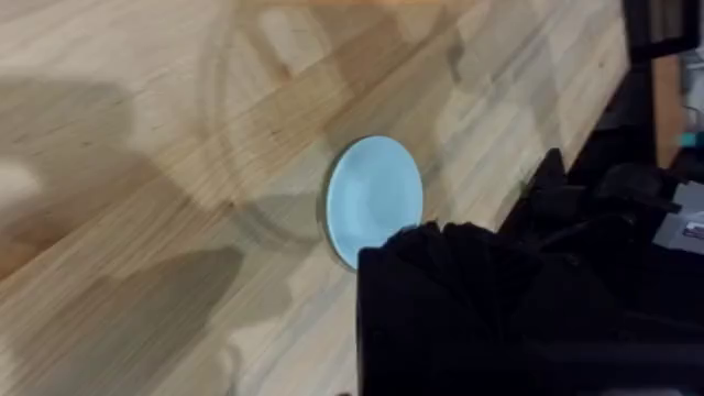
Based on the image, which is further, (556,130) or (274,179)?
(556,130)

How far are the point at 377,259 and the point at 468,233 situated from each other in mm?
46

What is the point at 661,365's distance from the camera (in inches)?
4.12

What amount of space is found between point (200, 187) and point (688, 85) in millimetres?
2395

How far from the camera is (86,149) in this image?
204 millimetres

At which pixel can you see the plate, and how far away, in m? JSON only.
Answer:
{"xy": [374, 198], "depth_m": 0.339}

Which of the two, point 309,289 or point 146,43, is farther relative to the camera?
point 309,289

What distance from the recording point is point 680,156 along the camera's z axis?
184.8cm

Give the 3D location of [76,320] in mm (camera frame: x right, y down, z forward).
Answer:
(-139, 61, 204)

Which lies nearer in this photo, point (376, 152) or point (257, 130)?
point (257, 130)

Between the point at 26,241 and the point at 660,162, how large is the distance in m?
2.091

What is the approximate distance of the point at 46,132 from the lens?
193mm

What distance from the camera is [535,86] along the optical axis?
1.757ft

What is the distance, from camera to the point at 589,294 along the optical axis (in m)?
0.141

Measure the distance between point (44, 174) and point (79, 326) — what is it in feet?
0.258

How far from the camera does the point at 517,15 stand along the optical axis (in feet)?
1.617

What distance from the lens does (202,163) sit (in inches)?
9.61

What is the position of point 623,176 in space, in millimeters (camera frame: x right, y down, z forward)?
(305, -28, 445)
